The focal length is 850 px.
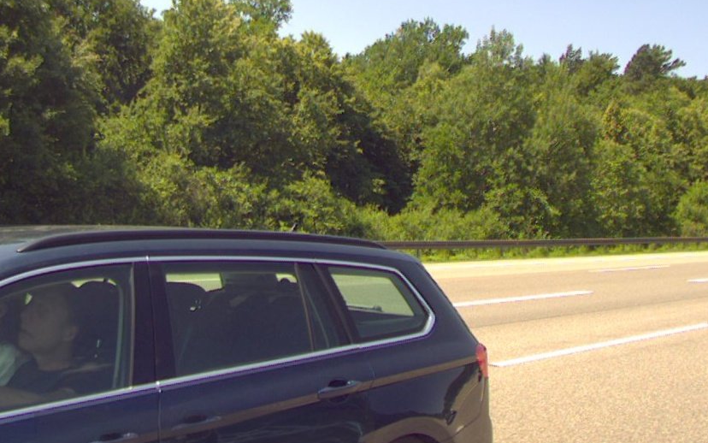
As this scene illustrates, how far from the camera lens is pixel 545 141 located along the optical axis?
2116 inches

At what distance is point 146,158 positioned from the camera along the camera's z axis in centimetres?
3171

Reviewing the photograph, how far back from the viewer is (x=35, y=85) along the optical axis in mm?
28703

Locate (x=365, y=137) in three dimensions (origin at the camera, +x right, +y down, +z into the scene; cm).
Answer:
(62, -551, 5846)

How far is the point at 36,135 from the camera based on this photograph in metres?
24.9

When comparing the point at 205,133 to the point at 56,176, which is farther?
the point at 205,133

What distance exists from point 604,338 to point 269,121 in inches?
1119

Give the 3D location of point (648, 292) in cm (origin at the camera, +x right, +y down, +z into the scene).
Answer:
(600, 144, 1905)

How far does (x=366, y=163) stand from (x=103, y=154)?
2926cm

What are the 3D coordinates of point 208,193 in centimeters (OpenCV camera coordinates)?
(-552, -101, 3158)

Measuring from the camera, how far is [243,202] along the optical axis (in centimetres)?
3203

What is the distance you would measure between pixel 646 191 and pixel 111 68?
1404 inches

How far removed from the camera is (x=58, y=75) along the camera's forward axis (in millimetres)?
27620

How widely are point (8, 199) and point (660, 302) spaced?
1773 cm

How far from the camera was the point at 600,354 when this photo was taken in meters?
10.1

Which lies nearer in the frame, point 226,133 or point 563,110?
point 226,133

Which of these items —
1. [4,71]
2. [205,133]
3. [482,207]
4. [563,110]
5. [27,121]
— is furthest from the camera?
[563,110]

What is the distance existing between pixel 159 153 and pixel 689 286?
17.0 m

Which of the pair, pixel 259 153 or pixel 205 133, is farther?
pixel 259 153

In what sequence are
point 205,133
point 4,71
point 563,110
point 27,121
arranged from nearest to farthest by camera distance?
point 4,71, point 27,121, point 205,133, point 563,110

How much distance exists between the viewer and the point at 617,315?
14.5 metres

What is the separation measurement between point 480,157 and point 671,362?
41.6 metres

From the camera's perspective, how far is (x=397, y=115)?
198ft
